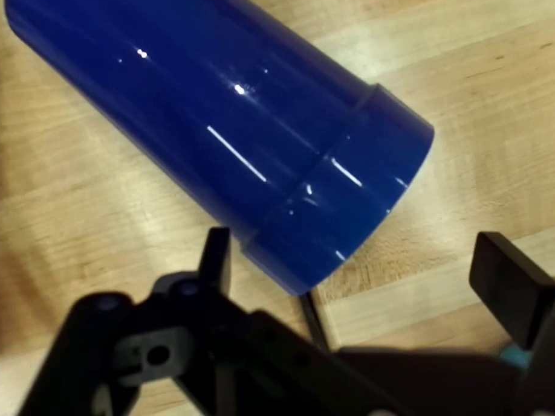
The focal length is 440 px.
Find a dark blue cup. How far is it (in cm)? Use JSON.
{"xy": [212, 114], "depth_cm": 15.2}
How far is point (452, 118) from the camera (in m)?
0.229
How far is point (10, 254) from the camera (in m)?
0.227
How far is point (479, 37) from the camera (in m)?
0.225
